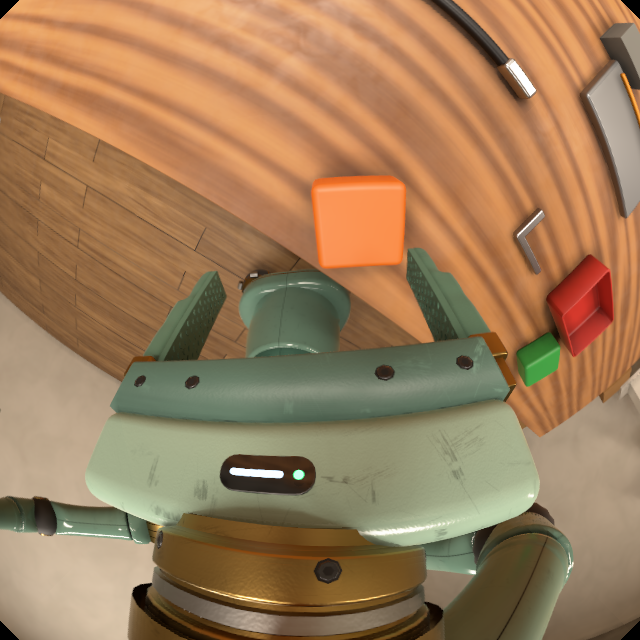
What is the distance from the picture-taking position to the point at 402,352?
0.06m

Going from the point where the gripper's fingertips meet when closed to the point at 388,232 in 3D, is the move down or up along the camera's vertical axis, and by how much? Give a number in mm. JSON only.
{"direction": "up", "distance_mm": 57}

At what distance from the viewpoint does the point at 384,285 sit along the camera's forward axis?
339 millimetres

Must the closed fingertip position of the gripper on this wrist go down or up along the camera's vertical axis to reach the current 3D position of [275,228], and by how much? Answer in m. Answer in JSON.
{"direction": "up", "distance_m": 0.078}

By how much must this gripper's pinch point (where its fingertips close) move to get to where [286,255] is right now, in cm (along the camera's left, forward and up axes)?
(14.7, 102.5, 26.6)

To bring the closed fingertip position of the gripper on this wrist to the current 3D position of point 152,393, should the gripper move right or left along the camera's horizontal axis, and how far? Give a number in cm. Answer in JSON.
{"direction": "left", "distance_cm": 4.2}

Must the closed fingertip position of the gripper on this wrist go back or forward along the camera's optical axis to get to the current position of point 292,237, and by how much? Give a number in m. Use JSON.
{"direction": "forward", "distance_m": 0.148}

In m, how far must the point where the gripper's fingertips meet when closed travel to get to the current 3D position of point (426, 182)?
0.20

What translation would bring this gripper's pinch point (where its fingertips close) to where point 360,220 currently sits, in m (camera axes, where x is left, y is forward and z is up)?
(-0.043, 0.085, 0.066)

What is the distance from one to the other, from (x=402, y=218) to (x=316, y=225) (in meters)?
0.08

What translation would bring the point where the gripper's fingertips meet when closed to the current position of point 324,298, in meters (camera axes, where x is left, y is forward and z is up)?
(-0.022, 0.847, 0.054)

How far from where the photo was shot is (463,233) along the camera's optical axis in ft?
0.94

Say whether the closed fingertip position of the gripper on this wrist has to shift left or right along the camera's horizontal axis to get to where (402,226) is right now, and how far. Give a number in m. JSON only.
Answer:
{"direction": "right", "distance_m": 0.085}

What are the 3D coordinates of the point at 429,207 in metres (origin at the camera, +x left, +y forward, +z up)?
(-0.126, 0.269, 0.130)

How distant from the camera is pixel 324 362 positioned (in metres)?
0.07

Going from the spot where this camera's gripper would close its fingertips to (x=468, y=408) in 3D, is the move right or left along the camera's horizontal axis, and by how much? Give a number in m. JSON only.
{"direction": "right", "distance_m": 0.037}

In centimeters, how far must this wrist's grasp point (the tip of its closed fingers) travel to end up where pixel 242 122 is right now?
20.0

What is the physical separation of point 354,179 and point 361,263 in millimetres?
86

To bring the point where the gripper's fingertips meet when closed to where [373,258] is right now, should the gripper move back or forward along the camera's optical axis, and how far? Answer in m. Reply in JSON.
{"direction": "forward", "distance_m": 0.110}

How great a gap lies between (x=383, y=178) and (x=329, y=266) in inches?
4.17
